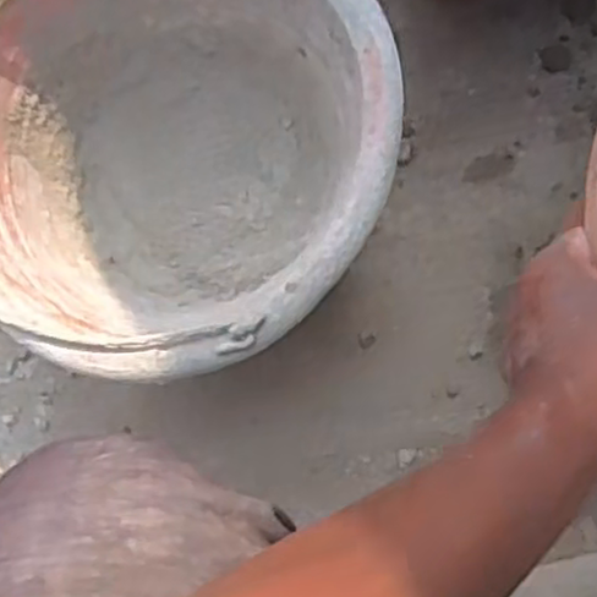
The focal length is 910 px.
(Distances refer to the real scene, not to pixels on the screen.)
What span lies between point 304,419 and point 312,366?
0.04 metres

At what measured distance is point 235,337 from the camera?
0.47 m

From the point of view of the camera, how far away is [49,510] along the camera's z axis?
0.30m

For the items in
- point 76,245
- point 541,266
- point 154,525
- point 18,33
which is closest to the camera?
point 154,525

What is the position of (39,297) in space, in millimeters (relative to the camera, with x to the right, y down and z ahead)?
(-147, 0, 514)

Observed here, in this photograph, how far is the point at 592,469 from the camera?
335mm

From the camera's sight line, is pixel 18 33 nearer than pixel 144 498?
No

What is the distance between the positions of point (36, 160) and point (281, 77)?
6.60 inches

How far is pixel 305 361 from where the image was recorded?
2.045 ft

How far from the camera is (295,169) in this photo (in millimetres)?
630

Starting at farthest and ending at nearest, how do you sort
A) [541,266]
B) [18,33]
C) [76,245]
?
[76,245]
[18,33]
[541,266]

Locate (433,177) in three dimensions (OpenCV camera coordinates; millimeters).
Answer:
(94, -83, 644)

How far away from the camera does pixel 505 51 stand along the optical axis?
645 millimetres

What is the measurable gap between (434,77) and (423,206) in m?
0.09

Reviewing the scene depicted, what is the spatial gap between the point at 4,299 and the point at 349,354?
23.7 cm

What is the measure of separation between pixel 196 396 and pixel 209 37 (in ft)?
0.77

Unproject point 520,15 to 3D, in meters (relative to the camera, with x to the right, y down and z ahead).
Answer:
(0.152, -0.193, 0.643)

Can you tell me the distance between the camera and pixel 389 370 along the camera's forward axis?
0.62 metres

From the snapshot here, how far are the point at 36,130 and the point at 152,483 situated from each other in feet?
1.10

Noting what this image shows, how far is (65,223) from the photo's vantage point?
593 millimetres

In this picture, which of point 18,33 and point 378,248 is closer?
point 18,33

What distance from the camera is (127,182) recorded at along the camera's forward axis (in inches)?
24.60

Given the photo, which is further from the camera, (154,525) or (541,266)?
(541,266)
